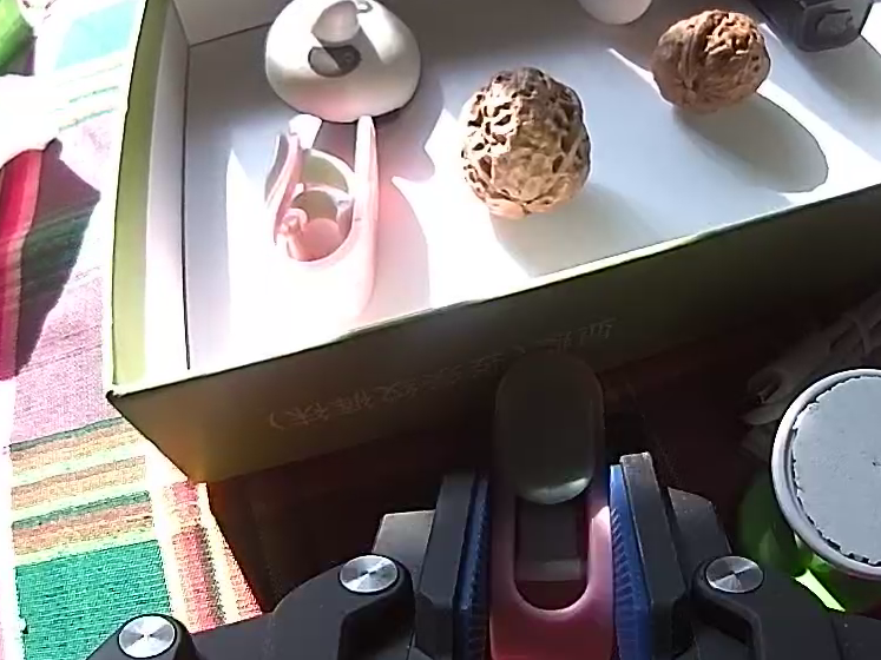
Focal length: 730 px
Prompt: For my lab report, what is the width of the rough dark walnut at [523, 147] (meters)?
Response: 0.026

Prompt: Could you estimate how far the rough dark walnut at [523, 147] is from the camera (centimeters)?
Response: 14.0

